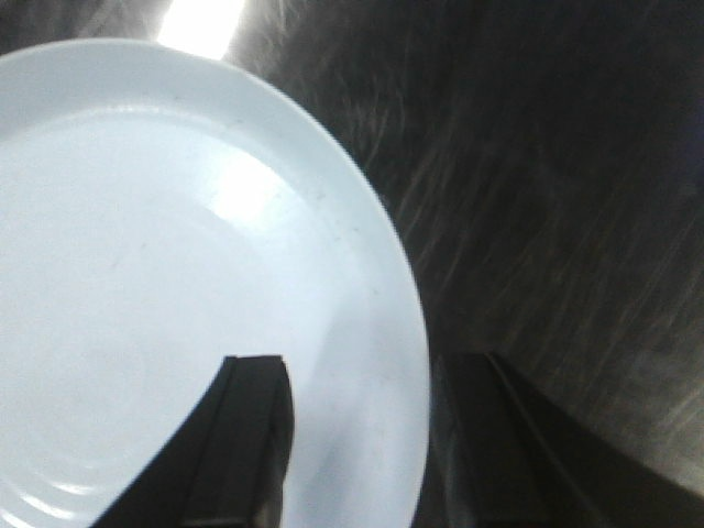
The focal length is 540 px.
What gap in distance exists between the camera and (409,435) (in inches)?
6.22

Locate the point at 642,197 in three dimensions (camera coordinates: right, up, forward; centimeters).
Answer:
(9.2, 1.5, 17.5)

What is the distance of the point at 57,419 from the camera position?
164mm

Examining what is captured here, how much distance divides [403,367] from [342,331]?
2.2 centimetres

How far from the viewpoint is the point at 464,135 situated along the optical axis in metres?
0.182

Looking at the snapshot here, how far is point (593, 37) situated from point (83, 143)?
0.174 m

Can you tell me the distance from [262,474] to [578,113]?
0.157 meters

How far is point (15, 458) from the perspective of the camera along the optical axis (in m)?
0.161

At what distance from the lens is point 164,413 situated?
163 mm

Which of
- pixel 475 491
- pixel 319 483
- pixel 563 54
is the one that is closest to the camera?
pixel 475 491

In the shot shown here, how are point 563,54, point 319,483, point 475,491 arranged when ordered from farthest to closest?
point 563,54, point 319,483, point 475,491

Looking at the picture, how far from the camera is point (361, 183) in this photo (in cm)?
17.5

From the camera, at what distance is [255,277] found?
0.172 metres

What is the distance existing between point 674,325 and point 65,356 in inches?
7.31

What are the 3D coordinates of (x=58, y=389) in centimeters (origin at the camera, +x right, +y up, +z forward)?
(-8.8, -4.3, 16.5)

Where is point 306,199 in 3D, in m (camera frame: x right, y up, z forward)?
(-0.015, 0.015, 0.176)

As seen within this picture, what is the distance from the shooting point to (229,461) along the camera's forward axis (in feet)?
0.254

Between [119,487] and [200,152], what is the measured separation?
104 mm

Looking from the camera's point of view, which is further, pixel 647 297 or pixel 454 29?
pixel 454 29

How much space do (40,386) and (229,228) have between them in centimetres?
7.3

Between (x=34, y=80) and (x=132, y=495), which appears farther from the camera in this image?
(x=34, y=80)

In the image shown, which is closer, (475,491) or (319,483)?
(475,491)

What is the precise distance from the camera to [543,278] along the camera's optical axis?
17.1 centimetres
